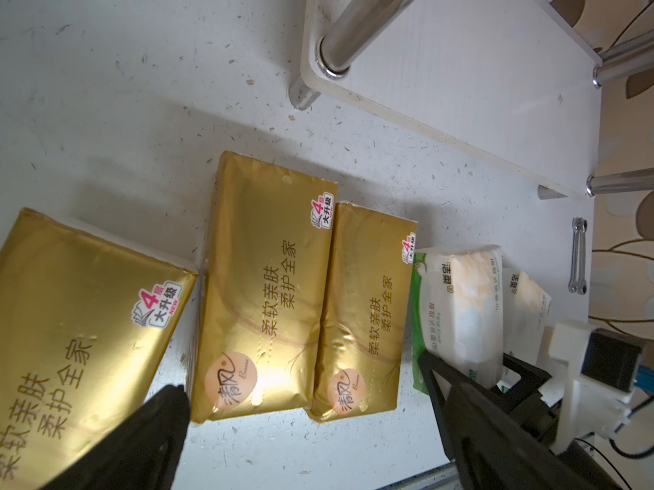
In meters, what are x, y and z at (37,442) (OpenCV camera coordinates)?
(-0.131, 0.083, 0.119)

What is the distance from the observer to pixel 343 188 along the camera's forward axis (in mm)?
288

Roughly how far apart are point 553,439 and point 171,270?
29.4 centimetres

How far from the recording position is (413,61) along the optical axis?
9.53 inches

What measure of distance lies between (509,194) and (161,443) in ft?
1.664

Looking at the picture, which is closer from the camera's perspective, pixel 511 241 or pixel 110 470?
pixel 110 470

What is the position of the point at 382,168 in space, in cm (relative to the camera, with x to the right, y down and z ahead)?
(6.3, -8.2, 31.3)

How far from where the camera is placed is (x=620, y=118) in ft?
2.058

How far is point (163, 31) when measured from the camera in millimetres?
206

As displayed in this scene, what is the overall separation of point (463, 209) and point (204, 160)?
0.333 meters

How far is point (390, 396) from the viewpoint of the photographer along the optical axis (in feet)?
0.742

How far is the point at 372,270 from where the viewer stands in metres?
0.214

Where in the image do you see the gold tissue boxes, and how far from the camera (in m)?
(266, 288), 0.171 m

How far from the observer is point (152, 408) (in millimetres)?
78

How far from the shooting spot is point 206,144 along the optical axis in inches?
8.75

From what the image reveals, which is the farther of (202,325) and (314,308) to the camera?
(314,308)

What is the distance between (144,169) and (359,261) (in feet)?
0.573

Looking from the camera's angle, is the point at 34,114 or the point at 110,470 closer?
the point at 110,470
